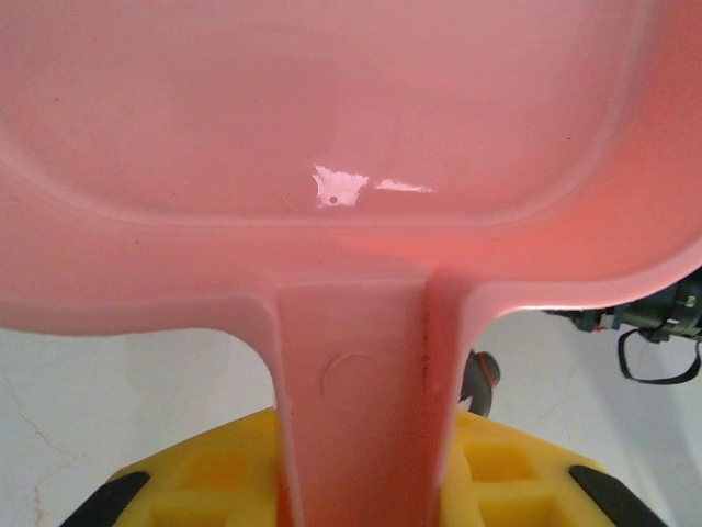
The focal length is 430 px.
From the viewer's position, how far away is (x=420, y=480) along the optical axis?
68mm

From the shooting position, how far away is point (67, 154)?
0.253 feet

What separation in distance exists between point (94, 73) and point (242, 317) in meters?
0.054

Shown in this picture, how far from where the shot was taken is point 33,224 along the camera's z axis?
69mm

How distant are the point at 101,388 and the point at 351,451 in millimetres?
301

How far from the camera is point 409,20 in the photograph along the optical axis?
78 millimetres

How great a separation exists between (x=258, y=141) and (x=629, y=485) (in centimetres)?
56.2

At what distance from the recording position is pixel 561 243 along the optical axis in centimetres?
7.7

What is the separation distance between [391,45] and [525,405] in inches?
17.36

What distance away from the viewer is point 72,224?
0.243ft

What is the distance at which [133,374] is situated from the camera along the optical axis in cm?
31.3

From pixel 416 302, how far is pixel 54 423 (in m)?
0.322

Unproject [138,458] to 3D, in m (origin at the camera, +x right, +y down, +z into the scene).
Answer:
(-0.149, 0.137, 0.299)

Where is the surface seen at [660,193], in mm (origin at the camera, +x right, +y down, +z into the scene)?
(54, -12, 75)

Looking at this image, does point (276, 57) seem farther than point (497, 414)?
No

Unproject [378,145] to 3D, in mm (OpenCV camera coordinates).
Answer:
(5, -23, 83)

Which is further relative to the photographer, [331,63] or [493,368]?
[493,368]

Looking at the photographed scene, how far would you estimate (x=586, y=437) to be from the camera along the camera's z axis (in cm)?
45.8

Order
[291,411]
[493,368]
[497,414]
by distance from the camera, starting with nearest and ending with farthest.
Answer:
[291,411], [493,368], [497,414]

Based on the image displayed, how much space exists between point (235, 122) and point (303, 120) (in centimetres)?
1.2

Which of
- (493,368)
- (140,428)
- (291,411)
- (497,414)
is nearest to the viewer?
(291,411)

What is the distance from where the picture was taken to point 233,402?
1.095 feet
